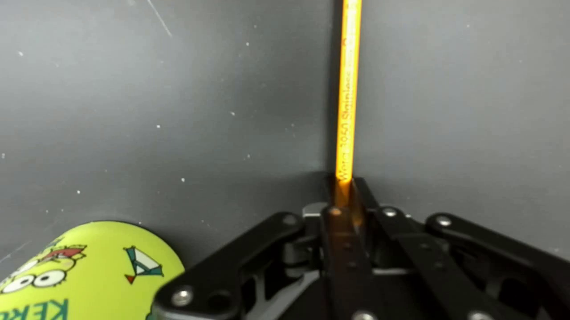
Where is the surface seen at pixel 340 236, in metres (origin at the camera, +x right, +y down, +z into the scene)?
(0.017, 0.024, 0.105)

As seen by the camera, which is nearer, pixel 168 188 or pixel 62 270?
pixel 62 270

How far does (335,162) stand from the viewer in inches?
6.91

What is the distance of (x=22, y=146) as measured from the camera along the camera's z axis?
16.7 cm

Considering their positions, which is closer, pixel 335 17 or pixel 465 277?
pixel 465 277

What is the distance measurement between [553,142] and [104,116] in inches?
9.30

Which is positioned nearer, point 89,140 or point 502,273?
point 502,273

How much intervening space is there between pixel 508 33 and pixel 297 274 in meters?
0.15

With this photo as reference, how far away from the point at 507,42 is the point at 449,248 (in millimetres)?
112

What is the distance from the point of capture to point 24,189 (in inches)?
6.87

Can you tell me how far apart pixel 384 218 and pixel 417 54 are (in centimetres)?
8.6

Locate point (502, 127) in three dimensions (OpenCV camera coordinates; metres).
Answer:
(0.114, -0.018, 0.173)

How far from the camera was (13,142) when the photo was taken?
0.17m

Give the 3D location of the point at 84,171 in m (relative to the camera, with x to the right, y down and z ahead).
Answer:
(-0.107, 0.005, 0.173)

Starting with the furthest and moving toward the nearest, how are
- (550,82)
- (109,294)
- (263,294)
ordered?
(550,82) > (109,294) > (263,294)

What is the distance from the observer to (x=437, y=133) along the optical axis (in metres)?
0.17

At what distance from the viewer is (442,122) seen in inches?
6.73

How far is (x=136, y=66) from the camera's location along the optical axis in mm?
157

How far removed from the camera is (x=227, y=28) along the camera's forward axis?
0.504ft

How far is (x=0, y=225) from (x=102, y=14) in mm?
130

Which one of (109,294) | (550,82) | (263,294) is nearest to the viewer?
(263,294)

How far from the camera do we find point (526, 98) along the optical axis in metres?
0.17

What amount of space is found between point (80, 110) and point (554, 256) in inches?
7.99
